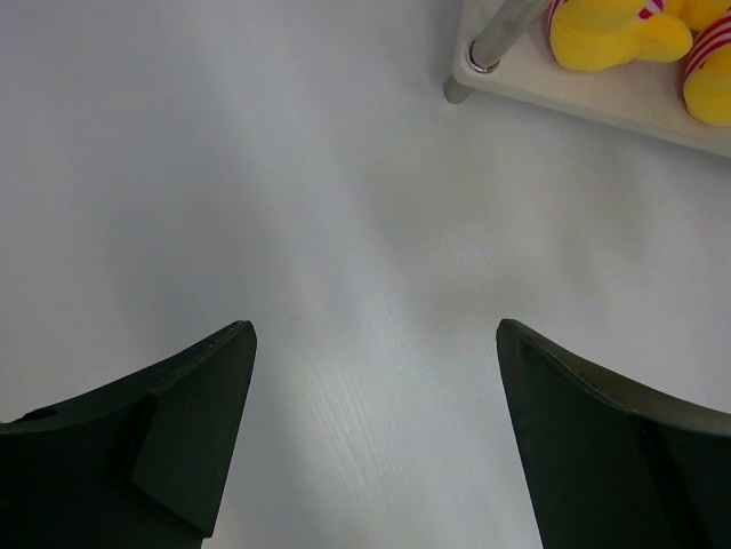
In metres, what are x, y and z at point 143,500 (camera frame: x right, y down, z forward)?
(-0.041, 0.041, 0.080)

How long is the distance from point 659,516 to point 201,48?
436 millimetres

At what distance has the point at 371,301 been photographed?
0.399 m

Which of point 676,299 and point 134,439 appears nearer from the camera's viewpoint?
point 134,439

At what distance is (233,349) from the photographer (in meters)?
0.128

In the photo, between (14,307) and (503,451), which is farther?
(503,451)

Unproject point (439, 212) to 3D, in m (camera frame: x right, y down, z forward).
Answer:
(0.063, -0.059, 0.415)

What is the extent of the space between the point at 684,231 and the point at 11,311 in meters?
0.628

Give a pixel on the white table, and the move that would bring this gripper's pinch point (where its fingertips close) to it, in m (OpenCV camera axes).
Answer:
(287, 172), offset (-0.075, -0.109, 0.242)

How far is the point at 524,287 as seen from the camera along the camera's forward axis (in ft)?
1.403

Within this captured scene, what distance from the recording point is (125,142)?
1.206 feet

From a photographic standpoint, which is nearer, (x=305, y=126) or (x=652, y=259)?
(x=305, y=126)

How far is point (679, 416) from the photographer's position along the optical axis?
7.0 cm

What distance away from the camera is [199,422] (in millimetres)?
103

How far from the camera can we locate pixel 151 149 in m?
0.371

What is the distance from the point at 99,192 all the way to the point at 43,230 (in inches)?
2.04

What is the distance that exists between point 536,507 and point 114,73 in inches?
16.83

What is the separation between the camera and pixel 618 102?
38.2 centimetres
